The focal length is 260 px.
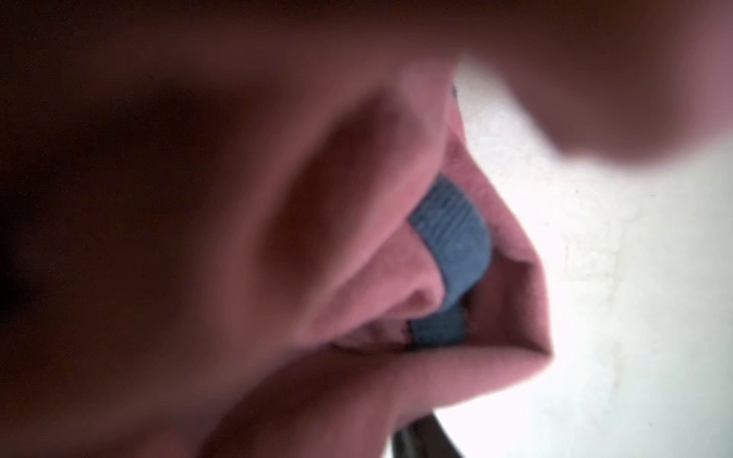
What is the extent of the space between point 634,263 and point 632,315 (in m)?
0.023

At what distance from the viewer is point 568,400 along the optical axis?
0.119 meters

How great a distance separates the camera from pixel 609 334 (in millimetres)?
120

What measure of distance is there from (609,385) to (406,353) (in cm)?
12.9

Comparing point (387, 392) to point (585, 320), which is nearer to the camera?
point (387, 392)

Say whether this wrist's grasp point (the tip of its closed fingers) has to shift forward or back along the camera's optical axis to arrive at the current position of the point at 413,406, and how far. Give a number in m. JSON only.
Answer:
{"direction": "back", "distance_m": 0.037}

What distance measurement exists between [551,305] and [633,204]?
5.9 cm

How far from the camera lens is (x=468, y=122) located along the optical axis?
106mm

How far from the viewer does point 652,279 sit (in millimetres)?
122

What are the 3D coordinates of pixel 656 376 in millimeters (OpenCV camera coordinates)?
(147, 70, 125)

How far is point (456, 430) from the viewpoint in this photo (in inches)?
4.42

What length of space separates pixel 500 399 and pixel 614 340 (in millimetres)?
62

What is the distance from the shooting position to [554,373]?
117 millimetres

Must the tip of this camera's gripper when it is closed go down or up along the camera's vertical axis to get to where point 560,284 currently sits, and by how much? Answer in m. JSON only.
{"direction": "up", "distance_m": 0.024}

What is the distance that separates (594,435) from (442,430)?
0.121 m

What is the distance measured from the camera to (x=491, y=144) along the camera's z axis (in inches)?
4.24

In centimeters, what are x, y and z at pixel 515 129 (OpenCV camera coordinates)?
(6.9, -3.7, 10.9)

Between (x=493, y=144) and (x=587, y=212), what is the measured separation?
55 mm

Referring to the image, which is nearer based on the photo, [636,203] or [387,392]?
[387,392]

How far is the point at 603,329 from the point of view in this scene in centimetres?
12.0

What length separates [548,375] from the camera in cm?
11.7

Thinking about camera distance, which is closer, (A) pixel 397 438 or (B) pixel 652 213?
(A) pixel 397 438

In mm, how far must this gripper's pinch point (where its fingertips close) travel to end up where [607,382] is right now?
126

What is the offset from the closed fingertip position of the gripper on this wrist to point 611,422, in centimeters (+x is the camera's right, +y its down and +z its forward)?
(12.4, 3.9, 2.9)

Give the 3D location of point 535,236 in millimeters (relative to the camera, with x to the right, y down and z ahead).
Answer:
(80, 6, 113)
